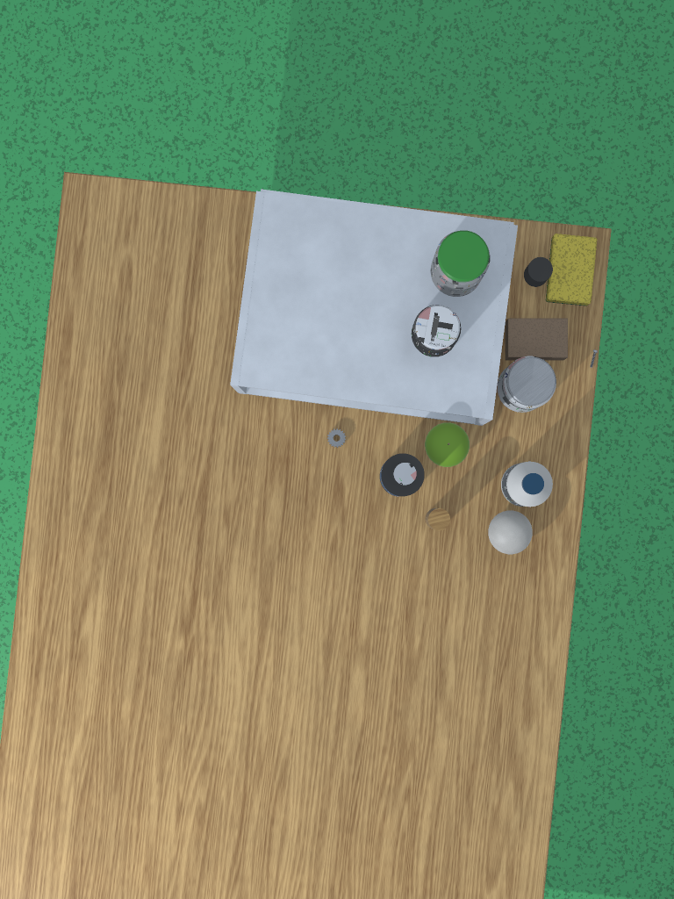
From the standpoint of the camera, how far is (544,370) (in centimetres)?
224.8

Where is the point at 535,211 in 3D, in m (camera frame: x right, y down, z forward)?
(0.378, -0.453, 3.052)

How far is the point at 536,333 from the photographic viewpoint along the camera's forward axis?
233.0cm

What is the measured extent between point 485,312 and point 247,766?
2.471 ft

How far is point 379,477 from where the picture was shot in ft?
7.794

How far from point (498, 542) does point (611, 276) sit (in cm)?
90.9

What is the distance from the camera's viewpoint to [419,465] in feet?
7.309

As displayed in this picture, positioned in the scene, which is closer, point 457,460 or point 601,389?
point 457,460

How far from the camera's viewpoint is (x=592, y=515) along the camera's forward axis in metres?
3.032

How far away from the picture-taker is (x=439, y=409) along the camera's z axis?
86.81 inches

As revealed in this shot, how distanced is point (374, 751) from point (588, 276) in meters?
0.763

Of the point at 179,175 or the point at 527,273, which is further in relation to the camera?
the point at 179,175

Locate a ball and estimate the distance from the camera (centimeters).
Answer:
(510, 532), 230.8 centimeters

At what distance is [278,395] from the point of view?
2.369m

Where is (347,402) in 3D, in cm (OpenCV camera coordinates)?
(1.6, -6.9, 236.8)

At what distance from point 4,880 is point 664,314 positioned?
5.171 ft

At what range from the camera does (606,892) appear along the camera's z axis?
3.010m

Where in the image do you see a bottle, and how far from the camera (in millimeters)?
[402,475], 2145 millimeters
